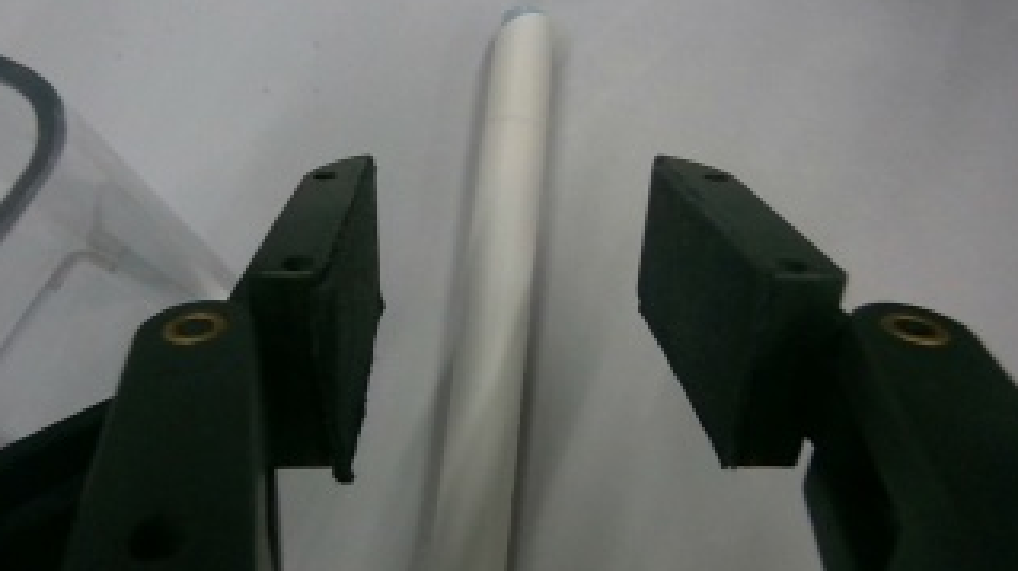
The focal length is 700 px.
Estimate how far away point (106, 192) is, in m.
0.15
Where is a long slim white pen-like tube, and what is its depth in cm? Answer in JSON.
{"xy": [470, 543], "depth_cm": 11.3}
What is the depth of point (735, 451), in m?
0.07
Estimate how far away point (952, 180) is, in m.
0.14
